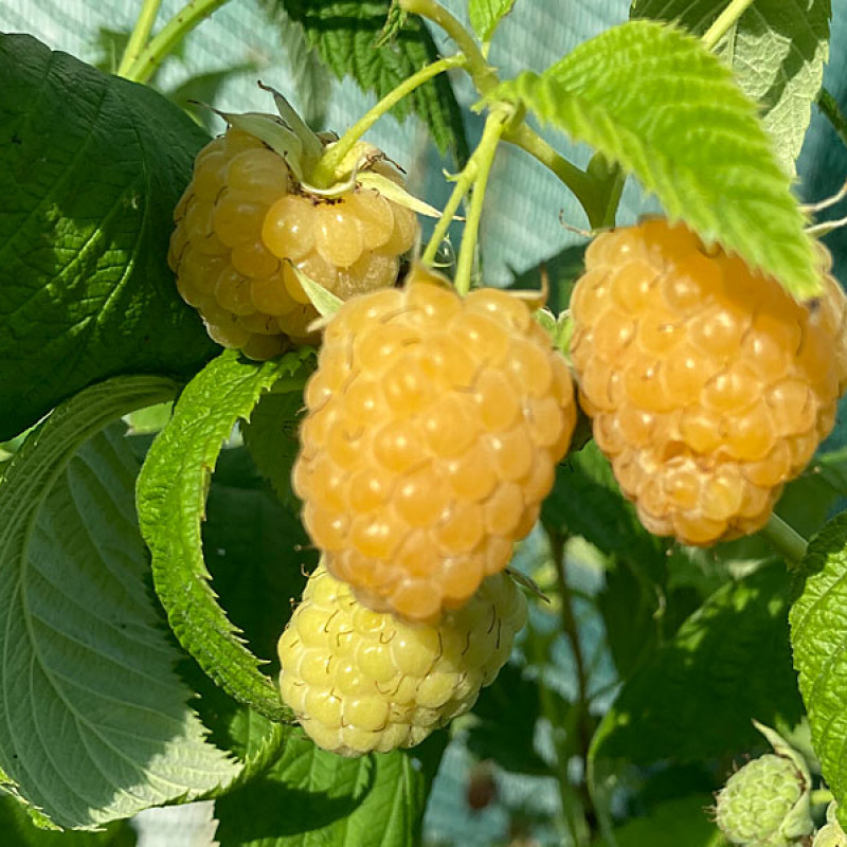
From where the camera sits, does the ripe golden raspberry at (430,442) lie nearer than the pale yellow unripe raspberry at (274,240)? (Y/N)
Y

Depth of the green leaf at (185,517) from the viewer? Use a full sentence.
The z-distance from the camera to the green leaf at (185,517) is 0.162m.

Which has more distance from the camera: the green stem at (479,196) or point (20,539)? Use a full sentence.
Of point (20,539) and the green stem at (479,196), the camera is farther from point (20,539).

